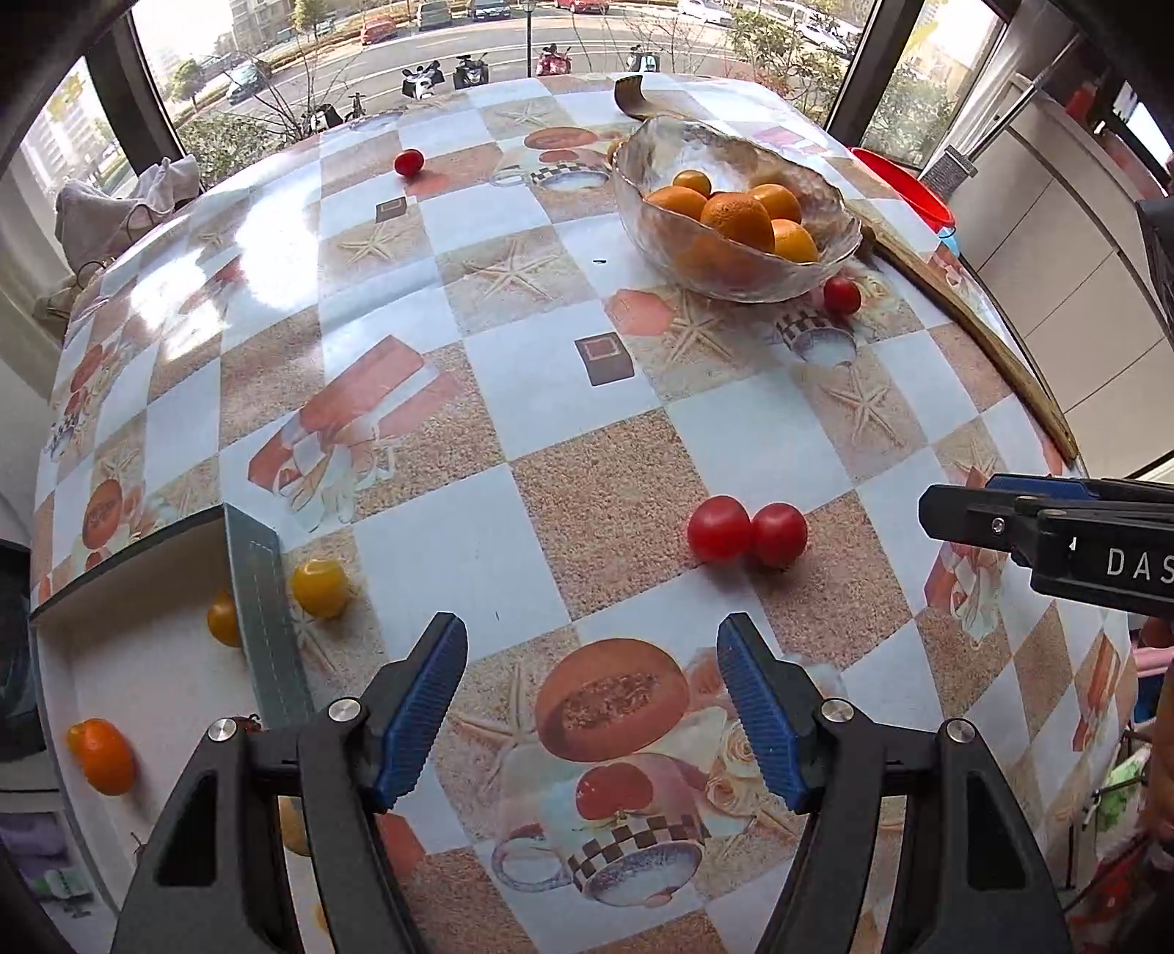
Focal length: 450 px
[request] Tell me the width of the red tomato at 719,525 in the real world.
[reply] 2.2 cm
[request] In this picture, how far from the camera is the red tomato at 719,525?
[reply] 14.6 cm
